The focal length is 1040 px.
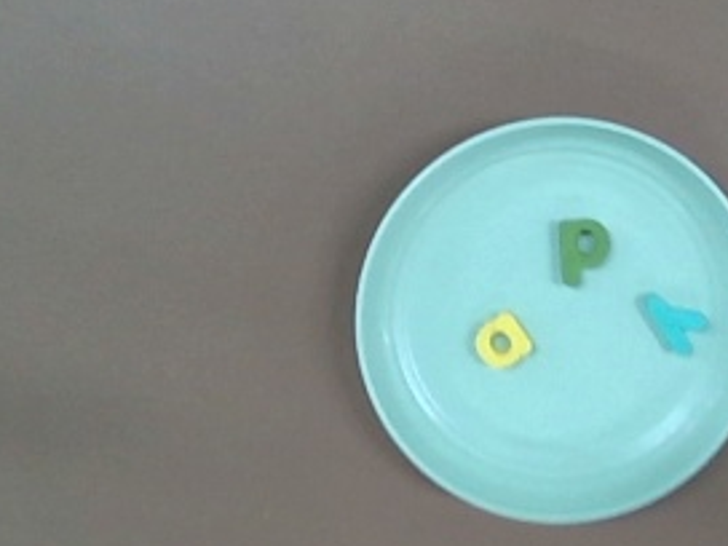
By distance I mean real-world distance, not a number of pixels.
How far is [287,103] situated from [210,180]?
55 millimetres

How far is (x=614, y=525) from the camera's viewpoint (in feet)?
1.726

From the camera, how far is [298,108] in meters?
0.523

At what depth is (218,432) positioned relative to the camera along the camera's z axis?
21.60 inches

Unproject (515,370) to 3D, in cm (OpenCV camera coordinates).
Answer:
(7.7, 4.9, 51.7)

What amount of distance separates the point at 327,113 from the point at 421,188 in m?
0.064

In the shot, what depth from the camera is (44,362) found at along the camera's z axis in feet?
1.824

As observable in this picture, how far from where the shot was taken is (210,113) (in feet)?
1.735

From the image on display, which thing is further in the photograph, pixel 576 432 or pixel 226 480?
pixel 226 480

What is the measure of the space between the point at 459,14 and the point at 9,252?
0.829 ft

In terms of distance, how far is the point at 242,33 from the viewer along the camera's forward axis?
522 millimetres

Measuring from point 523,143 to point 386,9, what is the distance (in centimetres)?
9.2

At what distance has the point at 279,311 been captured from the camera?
53.6 centimetres

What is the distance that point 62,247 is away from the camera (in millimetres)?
547

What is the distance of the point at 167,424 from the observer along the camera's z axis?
1.811 feet

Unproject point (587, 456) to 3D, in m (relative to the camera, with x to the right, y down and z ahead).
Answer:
(0.114, 0.094, 0.516)

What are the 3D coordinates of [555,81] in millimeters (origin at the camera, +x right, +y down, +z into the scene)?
(94, -93, 504)

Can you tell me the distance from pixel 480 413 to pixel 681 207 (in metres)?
0.144

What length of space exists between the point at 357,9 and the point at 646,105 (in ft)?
0.484
